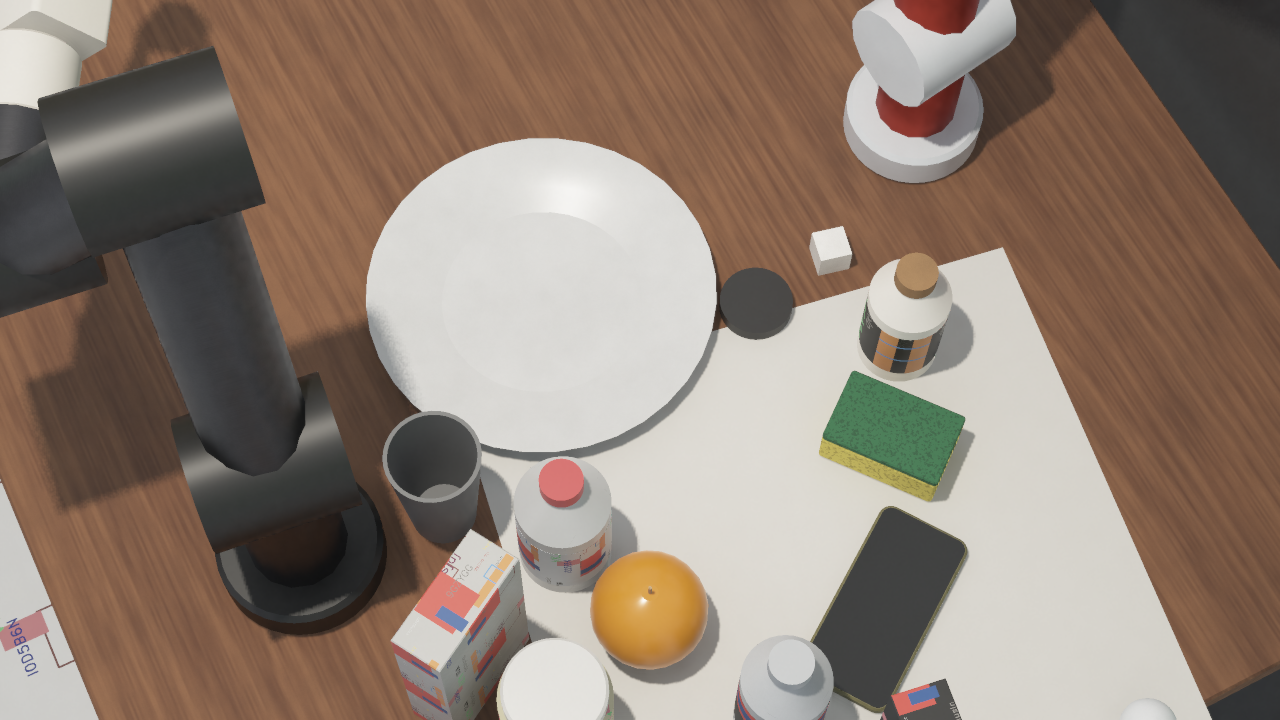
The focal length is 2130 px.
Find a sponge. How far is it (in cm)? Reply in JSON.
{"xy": [891, 435], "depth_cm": 153.6}
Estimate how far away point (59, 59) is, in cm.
128.6
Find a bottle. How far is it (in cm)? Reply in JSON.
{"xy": [904, 318], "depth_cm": 151.4}
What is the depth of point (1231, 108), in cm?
169.5
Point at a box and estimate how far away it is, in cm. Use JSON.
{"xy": [463, 632], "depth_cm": 133.3}
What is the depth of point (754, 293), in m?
1.612
